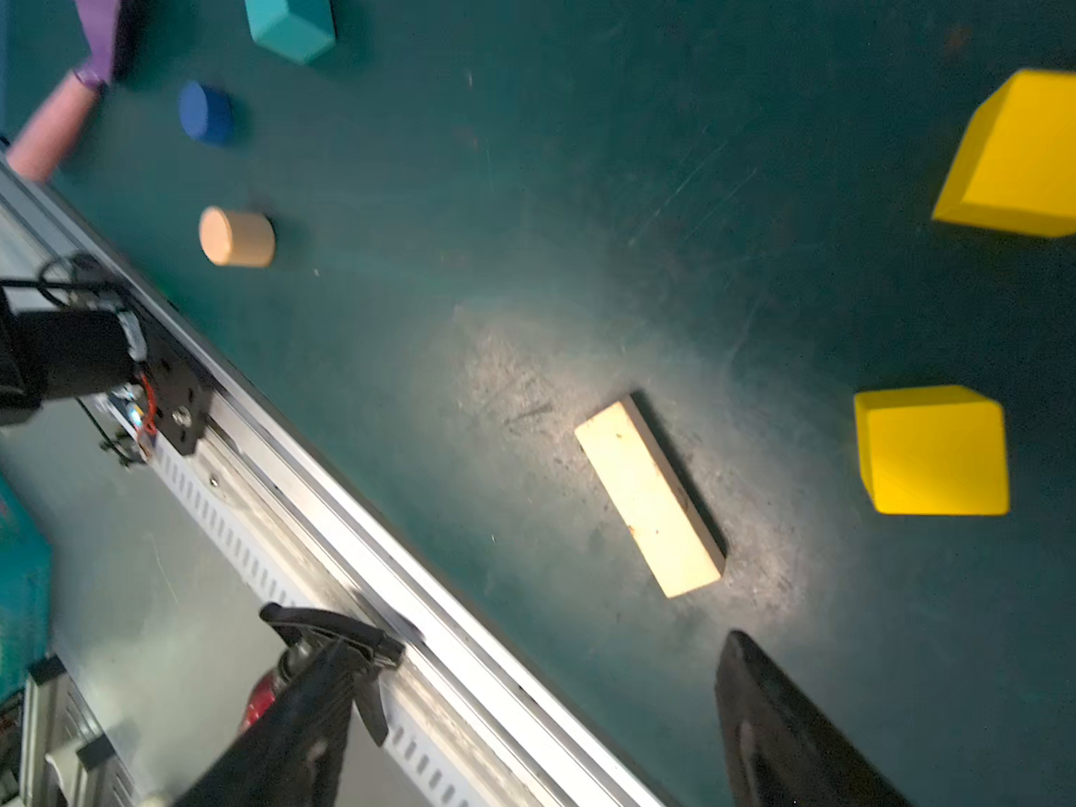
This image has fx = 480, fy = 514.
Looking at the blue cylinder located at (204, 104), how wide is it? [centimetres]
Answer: ~3.5 cm
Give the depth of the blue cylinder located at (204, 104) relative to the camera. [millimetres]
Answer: ~288 mm
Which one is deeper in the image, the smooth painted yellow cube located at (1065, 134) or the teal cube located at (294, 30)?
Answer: the teal cube
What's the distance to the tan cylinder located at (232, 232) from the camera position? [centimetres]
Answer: ~27.4 cm
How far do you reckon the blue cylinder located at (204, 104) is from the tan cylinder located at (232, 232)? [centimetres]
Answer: ~8.2 cm
